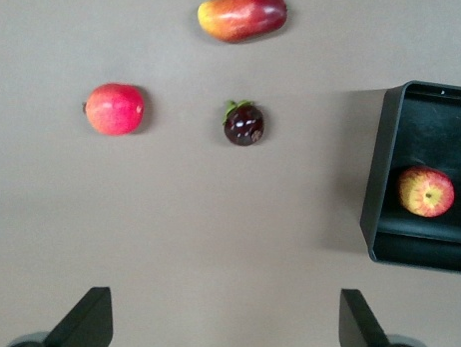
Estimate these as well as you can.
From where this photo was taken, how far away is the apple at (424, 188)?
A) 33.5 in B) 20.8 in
B
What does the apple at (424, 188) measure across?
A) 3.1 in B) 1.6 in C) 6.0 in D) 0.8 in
A
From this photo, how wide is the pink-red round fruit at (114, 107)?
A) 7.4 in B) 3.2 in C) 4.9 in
B
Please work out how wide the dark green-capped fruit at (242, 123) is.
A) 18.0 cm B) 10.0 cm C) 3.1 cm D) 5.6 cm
D
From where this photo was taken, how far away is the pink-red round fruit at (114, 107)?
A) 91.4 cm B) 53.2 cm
B
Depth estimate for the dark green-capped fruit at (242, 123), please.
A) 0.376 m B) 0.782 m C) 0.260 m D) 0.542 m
D
